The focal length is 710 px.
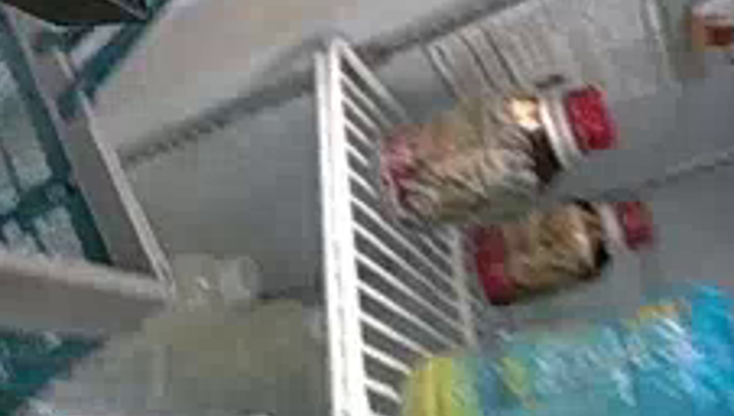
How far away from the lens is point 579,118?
14.77 inches

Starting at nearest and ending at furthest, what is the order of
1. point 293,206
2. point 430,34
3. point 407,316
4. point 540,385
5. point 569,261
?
point 540,385 → point 407,316 → point 430,34 → point 569,261 → point 293,206

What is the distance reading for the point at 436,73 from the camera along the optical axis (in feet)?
1.551

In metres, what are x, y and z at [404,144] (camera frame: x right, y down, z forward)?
(0.022, -0.036, 0.402)

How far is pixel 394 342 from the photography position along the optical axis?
37.7 centimetres

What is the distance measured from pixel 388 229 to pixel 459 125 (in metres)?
0.073

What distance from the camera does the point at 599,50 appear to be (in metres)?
0.464

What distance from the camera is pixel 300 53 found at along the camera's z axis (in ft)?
1.464

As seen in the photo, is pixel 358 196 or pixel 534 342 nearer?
pixel 534 342

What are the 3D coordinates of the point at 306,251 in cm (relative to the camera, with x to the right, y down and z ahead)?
(-5.5, 4.1, 66.6)

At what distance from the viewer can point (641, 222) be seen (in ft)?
1.620

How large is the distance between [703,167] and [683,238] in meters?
0.066

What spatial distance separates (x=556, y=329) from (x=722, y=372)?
0.079 metres

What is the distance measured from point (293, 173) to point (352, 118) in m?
0.138

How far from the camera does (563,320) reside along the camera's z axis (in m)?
0.626

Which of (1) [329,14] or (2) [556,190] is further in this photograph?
(2) [556,190]

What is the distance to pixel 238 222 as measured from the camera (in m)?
0.613

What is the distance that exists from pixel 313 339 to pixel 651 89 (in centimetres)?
33.0

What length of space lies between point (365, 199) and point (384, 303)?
6.5 cm

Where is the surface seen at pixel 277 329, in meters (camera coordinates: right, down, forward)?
(-0.074, 0.103, 0.597)

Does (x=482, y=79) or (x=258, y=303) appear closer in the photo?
(x=482, y=79)

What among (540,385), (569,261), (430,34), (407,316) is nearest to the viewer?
(540,385)

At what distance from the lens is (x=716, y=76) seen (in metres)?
0.493
